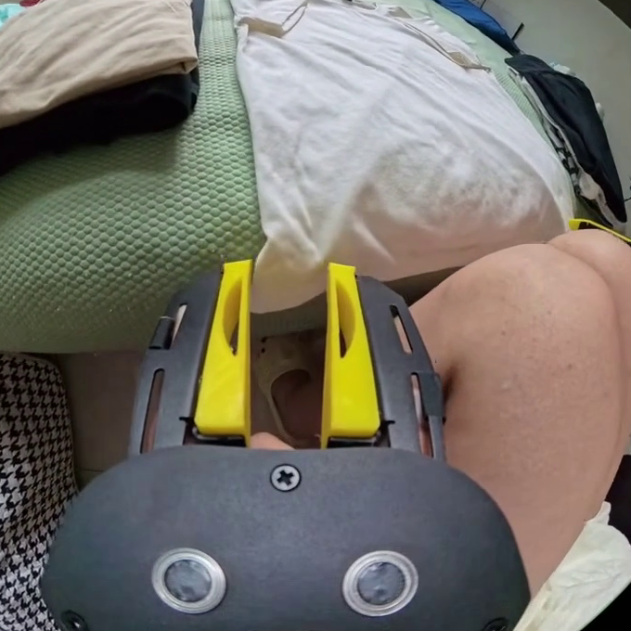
Q: Tell me how far into the scene the point at (x=199, y=240) sits, measured from the camera. (Unit: centimeters)
A: Approx. 18.3 cm
Q: Quick one: depth of the point at (x=476, y=116)? (Unit: centimeters)
A: Approx. 27.0 cm
Q: nearer the camera? the point at (x=375, y=354) or the point at (x=472, y=147)
A: The point at (x=375, y=354)
